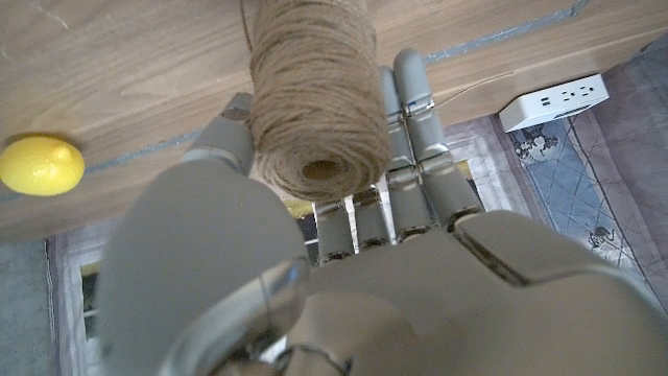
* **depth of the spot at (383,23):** 21.1 cm.
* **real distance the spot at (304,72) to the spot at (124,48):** 18.6 cm.
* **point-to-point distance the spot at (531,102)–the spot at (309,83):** 52.9 cm.
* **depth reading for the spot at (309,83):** 8.6 cm.
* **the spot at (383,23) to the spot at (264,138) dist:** 18.9 cm.
